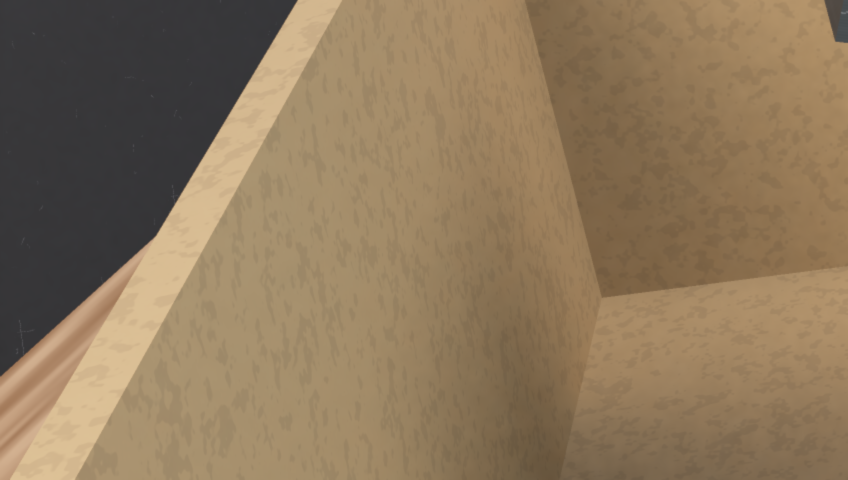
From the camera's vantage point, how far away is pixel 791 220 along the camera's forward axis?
44.5 centimetres

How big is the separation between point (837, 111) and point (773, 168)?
0.060ft

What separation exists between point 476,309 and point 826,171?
0.342 feet

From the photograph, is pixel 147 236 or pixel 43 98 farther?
pixel 147 236

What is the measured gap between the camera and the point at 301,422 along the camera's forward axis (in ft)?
0.921

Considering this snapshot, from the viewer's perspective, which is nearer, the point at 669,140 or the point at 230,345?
the point at 230,345

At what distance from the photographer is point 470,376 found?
35.9cm

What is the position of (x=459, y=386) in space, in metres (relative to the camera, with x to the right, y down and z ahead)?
(0.006, 0.024, 0.352)

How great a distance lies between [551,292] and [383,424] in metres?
0.113

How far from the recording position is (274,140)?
0.936 feet

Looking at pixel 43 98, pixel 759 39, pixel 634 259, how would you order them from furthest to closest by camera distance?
1. pixel 43 98
2. pixel 634 259
3. pixel 759 39

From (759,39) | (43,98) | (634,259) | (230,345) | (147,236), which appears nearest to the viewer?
(230,345)

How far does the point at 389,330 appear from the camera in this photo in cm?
32.1

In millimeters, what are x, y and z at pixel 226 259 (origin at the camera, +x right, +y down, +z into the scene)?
(-24, 2, 264)

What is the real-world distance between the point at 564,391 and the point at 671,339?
32 millimetres

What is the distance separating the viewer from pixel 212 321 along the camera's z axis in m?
0.257

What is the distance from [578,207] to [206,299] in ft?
0.675

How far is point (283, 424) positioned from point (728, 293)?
194 millimetres

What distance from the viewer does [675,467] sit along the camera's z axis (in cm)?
40.0

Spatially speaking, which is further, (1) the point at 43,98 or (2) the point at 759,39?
(1) the point at 43,98

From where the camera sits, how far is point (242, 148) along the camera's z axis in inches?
11.06

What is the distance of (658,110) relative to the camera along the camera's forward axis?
1.438 feet

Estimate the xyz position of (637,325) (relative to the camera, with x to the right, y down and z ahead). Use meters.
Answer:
(0.044, 0.018, 0.449)
